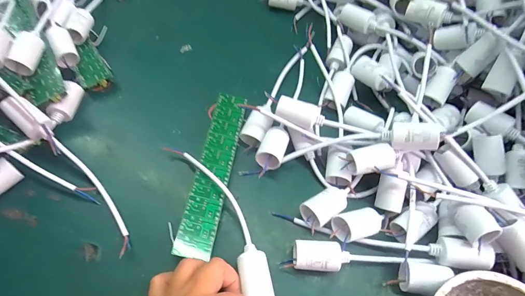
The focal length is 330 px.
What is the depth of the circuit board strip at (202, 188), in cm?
36.8
